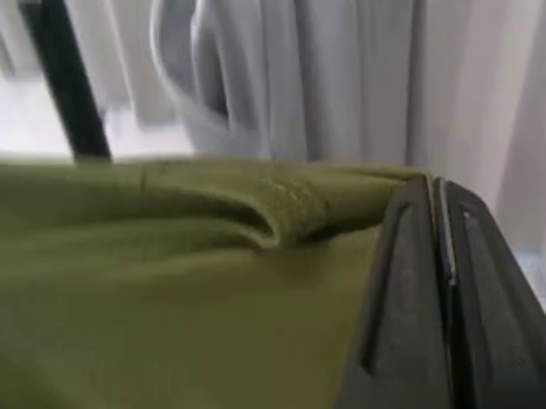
<question>How far back from point (483,130) is point (125,97) along the optical axis?</question>
<answer>~597 mm.</answer>
<question>How far back from point (543,126) is point (11,46) along the optical axis?</question>
<answer>~900 mm.</answer>
<question>How far back from point (477,75) is point (17,73) along the optical axis?</question>
<answer>~903 mm.</answer>
<question>So how far away from us is point (484,106) in this picture?</question>
<answer>~1150 mm.</answer>
<question>Could you tell me how far apart point (484,106) and point (483,130) really are?</question>
<answer>~55 mm.</answer>
